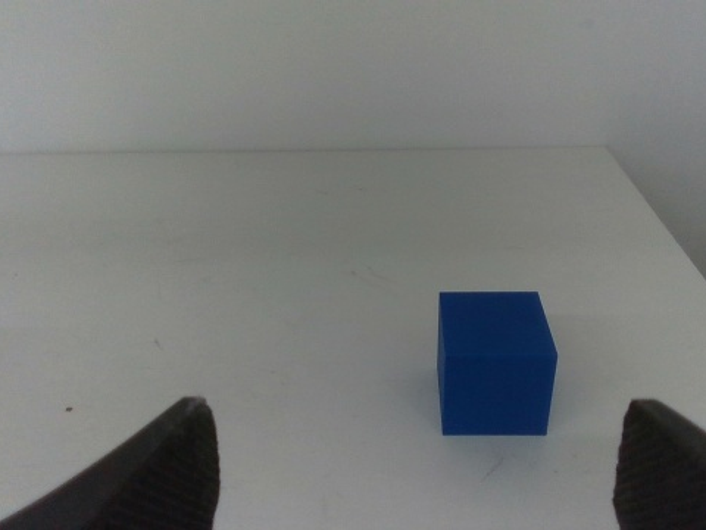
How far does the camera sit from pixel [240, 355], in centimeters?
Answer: ~38.0 cm
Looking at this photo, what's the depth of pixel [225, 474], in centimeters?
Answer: ~30.6 cm
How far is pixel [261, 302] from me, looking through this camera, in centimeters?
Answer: ~42.6 cm
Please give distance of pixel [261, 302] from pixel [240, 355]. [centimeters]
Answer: ~5.3 cm
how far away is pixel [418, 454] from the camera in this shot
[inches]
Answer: ~12.3 in
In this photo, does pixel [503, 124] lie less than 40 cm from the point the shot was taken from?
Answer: no
